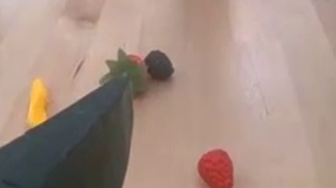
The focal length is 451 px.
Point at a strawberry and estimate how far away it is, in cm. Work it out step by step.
Location: (216, 170)
Edges: (197, 171), (233, 171)
Size in pixels = 233 - 197 = 36 px
True size ≈ 2.4 cm
Depth = focal length * true size / size in pixels = 451 * 2.4 / 36 = 30.1 cm
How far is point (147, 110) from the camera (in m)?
0.369
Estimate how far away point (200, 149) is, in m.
0.333
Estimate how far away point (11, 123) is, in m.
0.358
